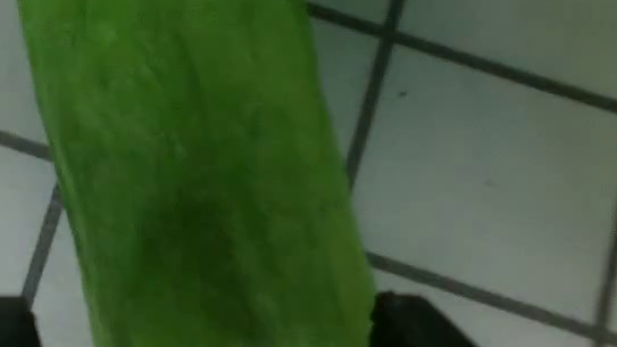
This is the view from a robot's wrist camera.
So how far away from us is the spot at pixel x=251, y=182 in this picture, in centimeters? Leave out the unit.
14.3
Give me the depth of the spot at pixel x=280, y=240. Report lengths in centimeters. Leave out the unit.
14.3
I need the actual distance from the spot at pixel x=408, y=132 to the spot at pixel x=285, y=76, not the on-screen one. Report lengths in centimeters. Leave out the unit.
4.9
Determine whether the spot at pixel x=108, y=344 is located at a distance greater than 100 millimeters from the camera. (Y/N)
Y
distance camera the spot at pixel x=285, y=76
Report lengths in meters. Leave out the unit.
0.147
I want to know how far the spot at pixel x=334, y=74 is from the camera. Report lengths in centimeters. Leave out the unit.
19.0
